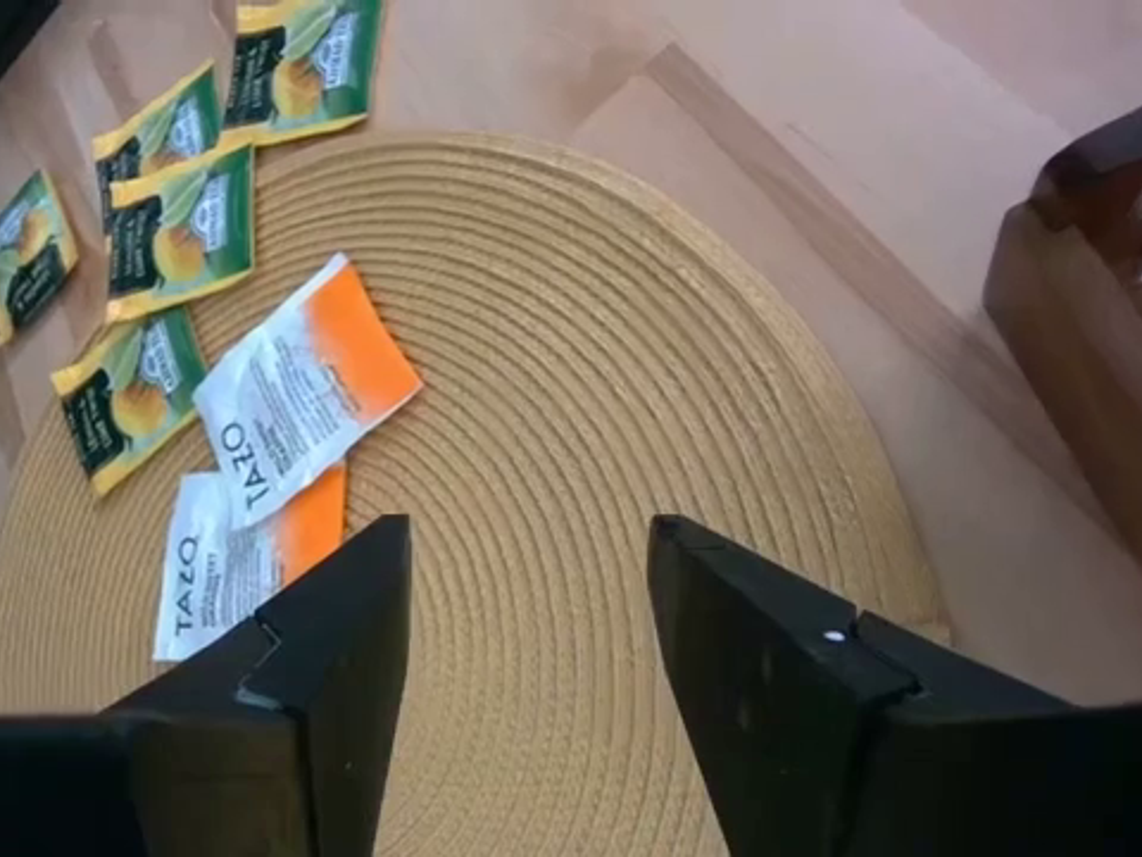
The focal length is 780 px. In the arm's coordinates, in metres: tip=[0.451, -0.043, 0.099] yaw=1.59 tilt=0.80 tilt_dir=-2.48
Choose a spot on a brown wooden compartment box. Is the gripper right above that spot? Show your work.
Brown wooden compartment box: at (1128, 370)
Where the gripper would land: (729, 584)
Offset right in the picture: about 0.078 m
Offset up in the picture: about 0.031 m
Picture right, in the arm's axes = (cos(yaw), sin(yaw)) = (cos(1.59), sin(1.59)) = (-0.019, 1.000)
Picture up, in the arm's axes = (-sin(yaw), cos(yaw)) = (-1.000, -0.019)
Move = offset right * picture right + offset up * picture up = 0.078 * (-0.019, 1.000) + 0.031 * (-1.000, -0.019) = (-0.032, 0.077) m
Goal = tip + move = (0.451, -0.043) + (-0.032, 0.077) = (0.419, 0.034) m
Distance to move = sqrt((-0.032)^2 + 0.077^2) = 0.083 m
Lined up (within 0.02 m)? 0.083 >= 0.02, so no
